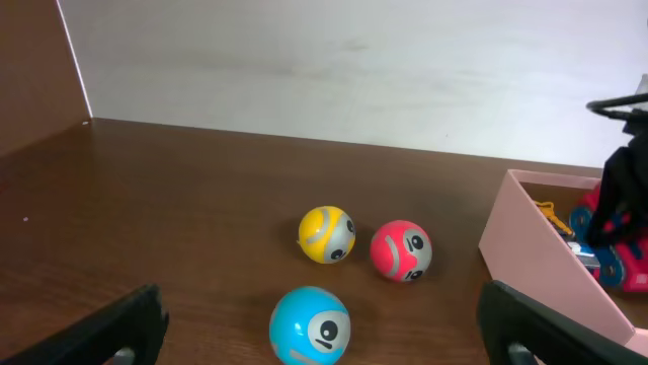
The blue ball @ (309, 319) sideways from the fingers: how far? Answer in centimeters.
Left 1.0 cm.
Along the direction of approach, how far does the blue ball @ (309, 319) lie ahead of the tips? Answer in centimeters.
8.7 cm.
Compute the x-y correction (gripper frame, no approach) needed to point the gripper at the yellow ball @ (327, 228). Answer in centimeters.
Right 0.2 cm, down 10.9 cm.
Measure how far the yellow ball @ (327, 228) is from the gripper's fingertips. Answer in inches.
8.9 in.
